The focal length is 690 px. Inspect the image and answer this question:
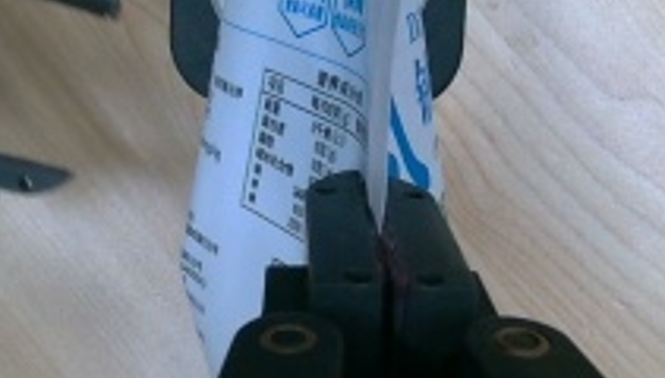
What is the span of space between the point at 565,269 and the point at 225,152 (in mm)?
161

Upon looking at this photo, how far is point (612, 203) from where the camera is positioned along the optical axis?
25.2 cm

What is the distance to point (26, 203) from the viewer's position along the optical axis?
25.5 centimetres

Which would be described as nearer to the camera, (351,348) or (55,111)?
(351,348)

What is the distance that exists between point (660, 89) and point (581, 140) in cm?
3.3

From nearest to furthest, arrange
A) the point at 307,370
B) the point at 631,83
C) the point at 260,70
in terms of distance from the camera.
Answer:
the point at 307,370
the point at 260,70
the point at 631,83

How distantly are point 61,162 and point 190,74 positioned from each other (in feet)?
0.36

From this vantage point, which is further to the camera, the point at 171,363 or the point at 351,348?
the point at 171,363

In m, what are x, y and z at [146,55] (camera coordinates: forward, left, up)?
(0.253, 0.069, 0.050)

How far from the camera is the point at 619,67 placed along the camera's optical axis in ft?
0.82

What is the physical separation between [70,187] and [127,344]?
6.3cm

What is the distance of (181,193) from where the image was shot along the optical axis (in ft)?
0.83

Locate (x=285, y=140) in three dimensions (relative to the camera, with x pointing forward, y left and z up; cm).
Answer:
(13.1, 0.9, 0.9)

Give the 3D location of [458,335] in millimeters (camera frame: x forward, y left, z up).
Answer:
(79, -14, -17)

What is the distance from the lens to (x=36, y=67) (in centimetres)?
25.3

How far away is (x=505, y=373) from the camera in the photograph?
0.07 meters

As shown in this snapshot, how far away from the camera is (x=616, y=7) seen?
25.0 cm

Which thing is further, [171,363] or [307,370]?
[171,363]

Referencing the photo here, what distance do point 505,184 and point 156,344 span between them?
0.14 meters

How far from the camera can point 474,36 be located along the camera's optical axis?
25.1 centimetres

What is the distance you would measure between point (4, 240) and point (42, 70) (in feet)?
0.22

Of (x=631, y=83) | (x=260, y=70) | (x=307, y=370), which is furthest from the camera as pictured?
(x=631, y=83)

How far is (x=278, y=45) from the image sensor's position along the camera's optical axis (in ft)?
0.42
